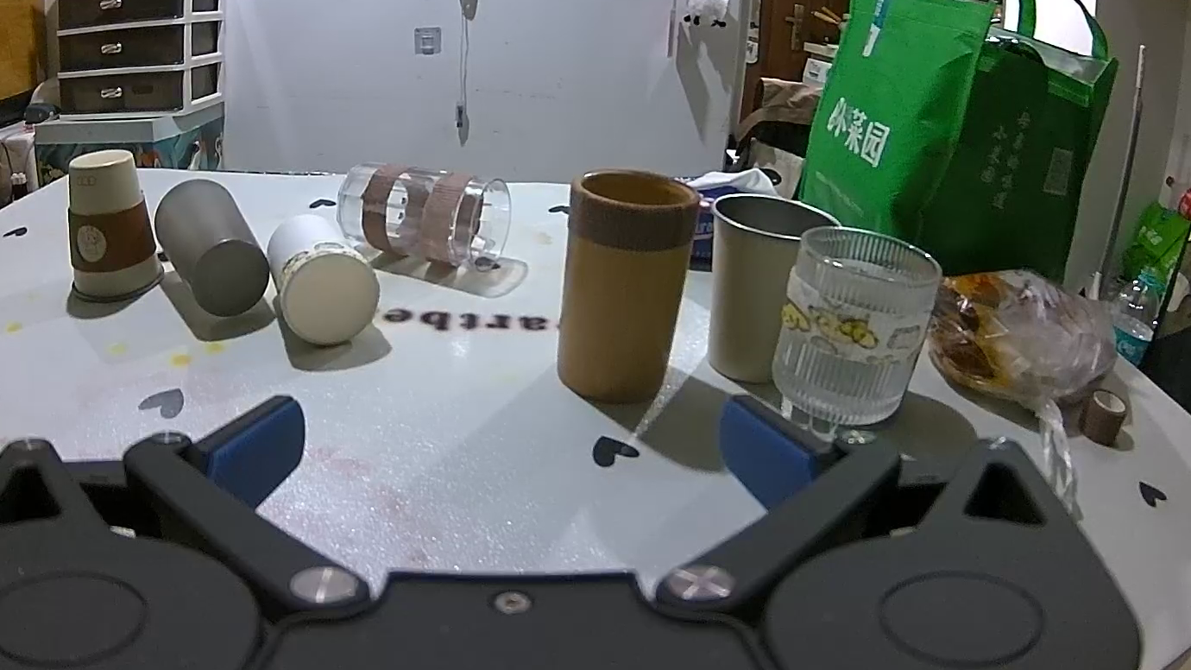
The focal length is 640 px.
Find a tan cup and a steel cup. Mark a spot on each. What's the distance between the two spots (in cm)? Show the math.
Tan cup: at (630, 287), depth ≈ 33.6 cm
Steel cup: at (759, 287), depth ≈ 35.5 cm
Gap in the image plane ≈ 8.1 cm
Depth gap = 35.5 − 33.6 = 1.9 cm
Distance = √(gap in the image plane² + depth gap²) = √(8.1² + 1.9²) = 8.3 cm
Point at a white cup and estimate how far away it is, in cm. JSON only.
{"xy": [324, 280], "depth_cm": 38.7}
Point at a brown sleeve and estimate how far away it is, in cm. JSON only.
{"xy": [110, 224], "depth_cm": 42.0}
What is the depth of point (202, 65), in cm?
118.7
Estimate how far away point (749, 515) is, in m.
0.276
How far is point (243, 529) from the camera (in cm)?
6.3
